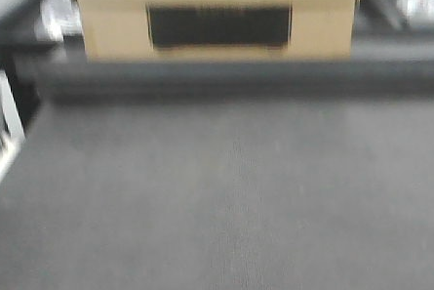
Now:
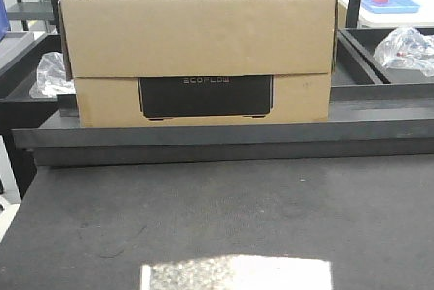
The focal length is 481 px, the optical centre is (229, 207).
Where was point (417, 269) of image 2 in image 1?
out of view
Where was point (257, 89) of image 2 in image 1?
[275, 18]
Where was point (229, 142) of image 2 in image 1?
[243, 77]
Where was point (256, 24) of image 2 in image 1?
out of view
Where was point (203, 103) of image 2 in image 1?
[216, 34]
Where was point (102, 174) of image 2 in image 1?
[109, 109]
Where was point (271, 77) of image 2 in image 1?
[290, 5]
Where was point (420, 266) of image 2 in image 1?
out of view
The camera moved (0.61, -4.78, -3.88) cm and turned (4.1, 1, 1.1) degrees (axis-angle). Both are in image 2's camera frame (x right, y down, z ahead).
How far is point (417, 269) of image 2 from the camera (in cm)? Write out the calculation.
Same point in image 1: out of view, so can't triangulate
Depth: about 69.6 cm
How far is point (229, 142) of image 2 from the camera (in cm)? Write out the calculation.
Same point in image 1: (243, 77)
Lens distortion: small
With the camera's turn undone = (243, 77) rotated by (-4.1, -1, -1.1) degrees = (232, 113)
Disparity in y = 113 - 142 = -29 px
Pixels from centre = 113 - 207 = -94 px
Depth = (focal length * move down - pixels from centre * move ahead) / disparity = (481 * (-4.78) - (-94) * (-3.88)) / (-29) = (-2299.18 - 364.72) / (-29) = -2663.9 / (-29) = 91.9 cm
